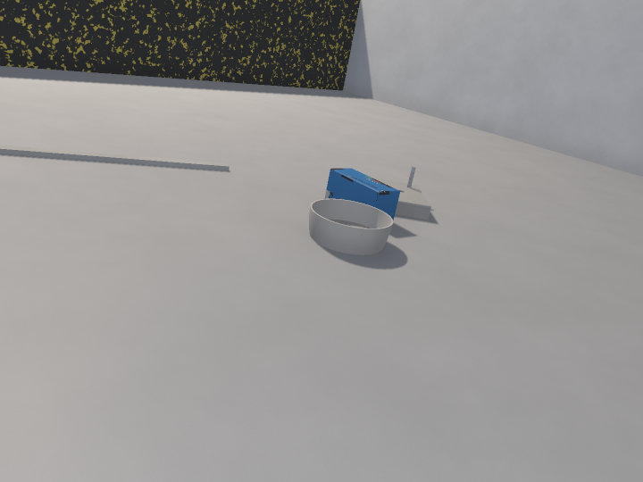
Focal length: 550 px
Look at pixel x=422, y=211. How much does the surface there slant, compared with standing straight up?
0°

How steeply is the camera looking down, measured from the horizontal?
21°

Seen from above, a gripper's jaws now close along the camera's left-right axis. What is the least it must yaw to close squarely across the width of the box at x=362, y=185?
41°

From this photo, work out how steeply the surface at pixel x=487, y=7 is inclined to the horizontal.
90°

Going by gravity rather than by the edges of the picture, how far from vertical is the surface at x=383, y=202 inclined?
0°

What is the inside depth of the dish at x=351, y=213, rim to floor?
1.6 cm

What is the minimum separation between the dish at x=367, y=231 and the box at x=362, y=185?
1.6 cm

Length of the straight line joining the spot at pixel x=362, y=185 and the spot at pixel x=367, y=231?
8.9 cm

